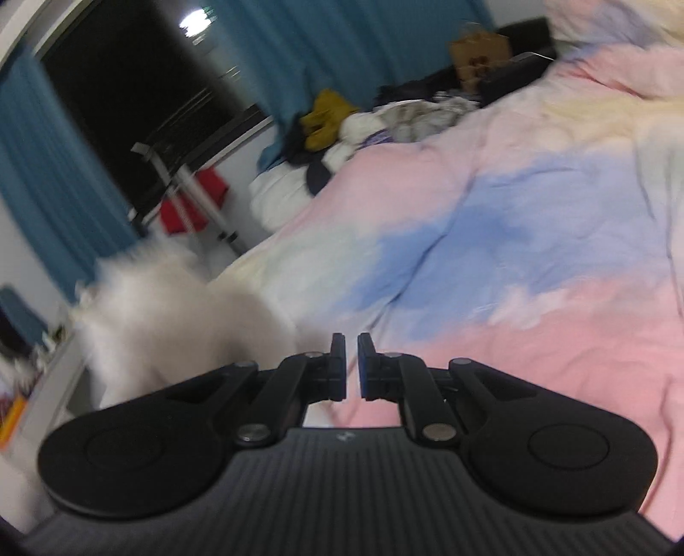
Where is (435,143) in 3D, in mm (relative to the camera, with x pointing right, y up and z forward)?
(156, 228, 527)

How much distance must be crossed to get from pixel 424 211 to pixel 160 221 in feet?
5.046

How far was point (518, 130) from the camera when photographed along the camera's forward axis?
46.3 cm

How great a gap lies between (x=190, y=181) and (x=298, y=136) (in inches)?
21.96

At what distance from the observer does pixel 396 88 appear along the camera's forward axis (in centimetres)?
117.5

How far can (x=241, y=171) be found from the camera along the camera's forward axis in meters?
1.576

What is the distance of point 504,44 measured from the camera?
1.047 metres

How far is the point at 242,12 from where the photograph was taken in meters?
1.095

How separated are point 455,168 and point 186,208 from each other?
1360mm

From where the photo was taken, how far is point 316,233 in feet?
1.646

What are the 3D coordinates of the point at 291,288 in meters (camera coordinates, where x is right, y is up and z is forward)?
(-0.081, -0.025, 0.442)

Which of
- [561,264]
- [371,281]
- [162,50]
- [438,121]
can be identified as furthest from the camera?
[162,50]

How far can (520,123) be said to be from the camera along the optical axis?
471 millimetres

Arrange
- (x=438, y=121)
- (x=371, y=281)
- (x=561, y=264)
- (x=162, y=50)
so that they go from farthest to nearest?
(x=162, y=50)
(x=438, y=121)
(x=371, y=281)
(x=561, y=264)

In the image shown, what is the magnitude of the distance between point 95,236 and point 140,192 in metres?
0.407

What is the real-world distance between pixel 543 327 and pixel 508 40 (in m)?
1.554

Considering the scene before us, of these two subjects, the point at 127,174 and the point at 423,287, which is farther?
the point at 127,174

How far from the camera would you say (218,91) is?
150.1cm

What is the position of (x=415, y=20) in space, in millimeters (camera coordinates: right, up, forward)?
(337, 1279, 1228)

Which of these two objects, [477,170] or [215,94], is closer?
[477,170]

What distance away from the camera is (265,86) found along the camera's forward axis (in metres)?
1.265

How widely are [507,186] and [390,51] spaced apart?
1329 mm
